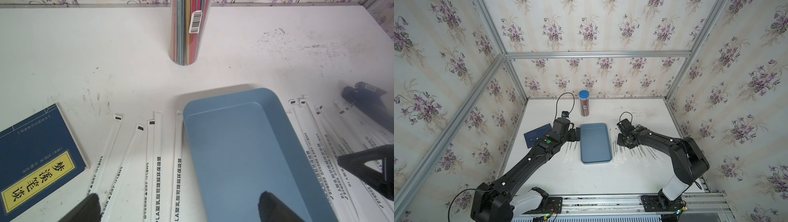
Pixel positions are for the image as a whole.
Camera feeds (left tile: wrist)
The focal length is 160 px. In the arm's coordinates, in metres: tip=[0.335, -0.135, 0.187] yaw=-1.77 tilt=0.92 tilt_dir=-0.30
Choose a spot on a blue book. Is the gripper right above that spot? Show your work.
Blue book: pixel (14, 167)
Spot straight below the gripper: (170, 195)
Gap right in the picture ≈ -0.233 m
Gap up in the picture ≈ 0.037 m
Picture right, in the arm's axes = (cos(yaw), sin(yaw)) = (cos(-1.77), sin(-1.77)) = (-0.198, -0.980)
Picture up, in the arm's axes = (-sin(yaw), cos(yaw)) = (0.980, -0.198)
Move = gap right × picture right + gap up × picture up = -0.233 × (-0.198, -0.980) + 0.037 × (0.980, -0.198) = (0.082, 0.221) m
Target = tip + move = (0.335, -0.135) + (0.082, 0.221) = (0.417, 0.086) m
Length of the move = √(0.082² + 0.221²) = 0.236 m
Lined up (within 0.02 m)? 0.236 ≥ 0.02, so no
